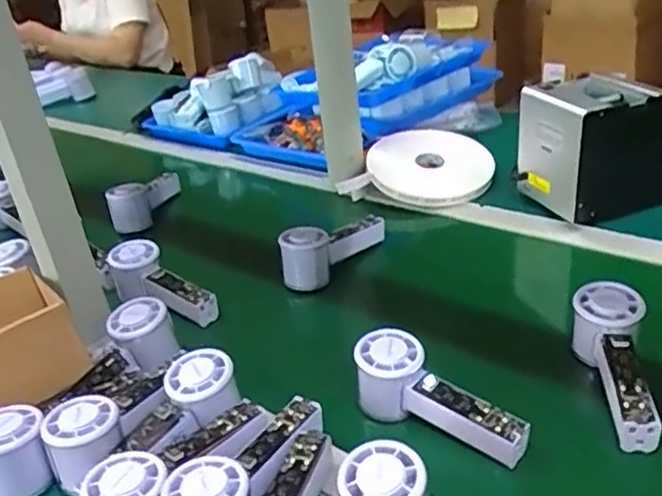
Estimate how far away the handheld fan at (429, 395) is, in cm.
51.8
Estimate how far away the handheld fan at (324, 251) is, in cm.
76.9
